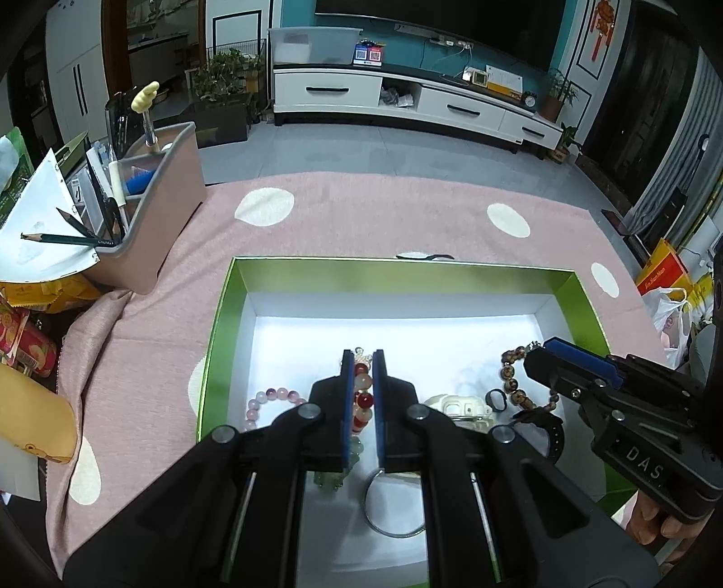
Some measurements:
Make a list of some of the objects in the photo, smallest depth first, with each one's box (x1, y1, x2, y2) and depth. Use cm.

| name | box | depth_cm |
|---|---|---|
| black wristwatch | [512, 407, 564, 464] | 16.9 |
| pink beaded bracelet | [244, 387, 307, 431] | 17.9 |
| green box | [197, 257, 635, 516] | 18.7 |
| brown beaded bracelet | [500, 341, 559, 412] | 18.8 |
| green potted plant | [194, 48, 246, 102] | 110.3 |
| white TV cabinet | [274, 65, 562, 151] | 134.6 |
| green potted plant | [548, 123, 582, 164] | 171.2 |

